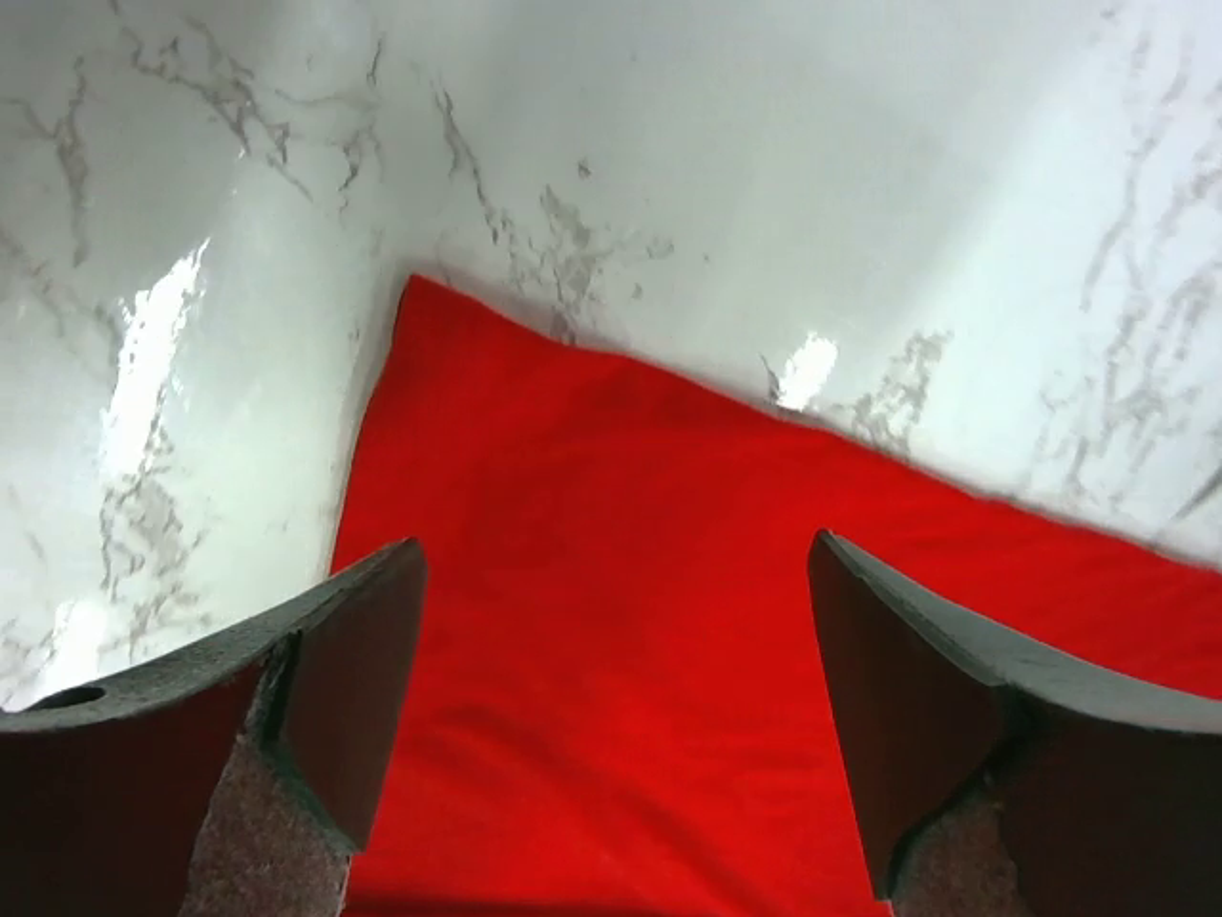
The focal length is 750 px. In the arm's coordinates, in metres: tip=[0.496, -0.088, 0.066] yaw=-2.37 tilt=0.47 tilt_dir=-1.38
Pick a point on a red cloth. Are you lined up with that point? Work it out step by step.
Red cloth: at (617, 746)
Where the gripper would land: (560, 438)
Gap right in the image: about 0.015 m
Gap up in the image: about -0.124 m
Image right, in the arm's axes = (cos(yaw), sin(yaw)) = (cos(-2.37), sin(-2.37)) = (-0.717, -0.697)
Image up, in the arm's axes = (-sin(yaw), cos(yaw)) = (0.697, -0.717)
Move = gap right * image right + gap up * image up = 0.015 * (-0.717, -0.697) + (-0.124) * (0.697, -0.717) = (-0.097, 0.078) m
New position = tip + move = (0.496, -0.088) + (-0.097, 0.078) = (0.399, -0.010) m
Length of the move = sqrt((-0.097)^2 + 0.078^2) = 0.124 m
Lined up (within 0.02 m)? 0.124 >= 0.02, so no
